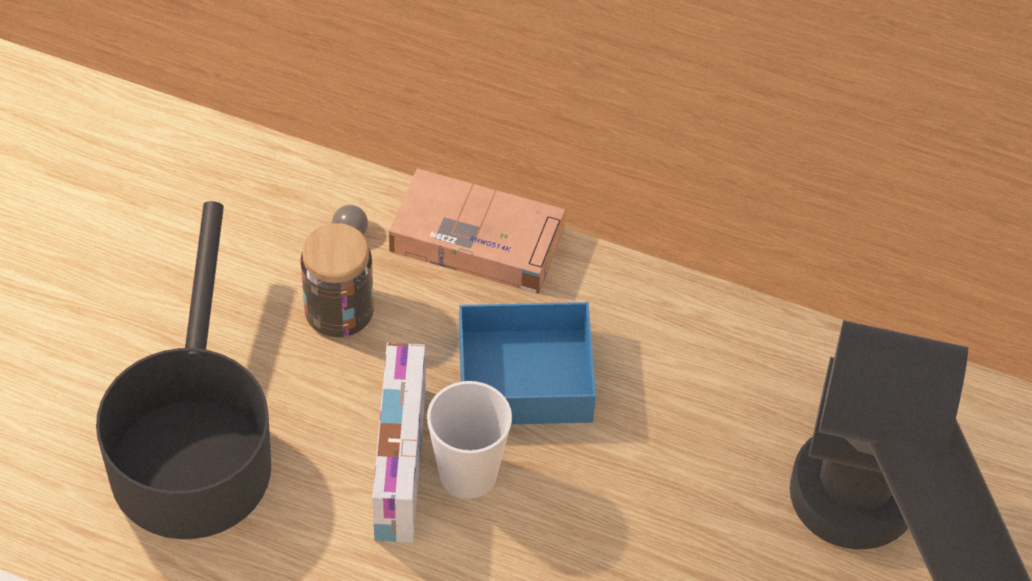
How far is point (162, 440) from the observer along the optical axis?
2481 mm

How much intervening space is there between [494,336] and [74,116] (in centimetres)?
56.0

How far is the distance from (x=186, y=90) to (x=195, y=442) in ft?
4.104

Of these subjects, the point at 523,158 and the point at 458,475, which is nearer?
the point at 458,475

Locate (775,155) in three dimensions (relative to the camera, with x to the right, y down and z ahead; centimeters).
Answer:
(38.5, -20.0, 359.2)

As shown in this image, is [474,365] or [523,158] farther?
[523,158]

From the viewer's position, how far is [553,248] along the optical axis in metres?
2.613

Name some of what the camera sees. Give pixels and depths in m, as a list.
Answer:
- cup (469, 429): 2.459 m
- jar (337, 280): 2.478 m

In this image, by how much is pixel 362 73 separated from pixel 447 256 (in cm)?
111.1

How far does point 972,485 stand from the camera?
6.810 ft

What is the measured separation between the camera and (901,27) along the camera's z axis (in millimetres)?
3744

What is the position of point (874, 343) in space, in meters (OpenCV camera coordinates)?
(0.306, 0.045, 2.062)

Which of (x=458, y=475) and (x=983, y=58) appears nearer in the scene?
(x=458, y=475)

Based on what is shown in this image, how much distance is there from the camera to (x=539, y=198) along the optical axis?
3.534 meters

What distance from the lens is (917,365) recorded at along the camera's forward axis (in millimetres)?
2050

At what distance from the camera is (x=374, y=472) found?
97.28 inches

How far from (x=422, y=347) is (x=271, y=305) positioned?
21.4 cm

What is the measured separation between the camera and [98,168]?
2686 millimetres
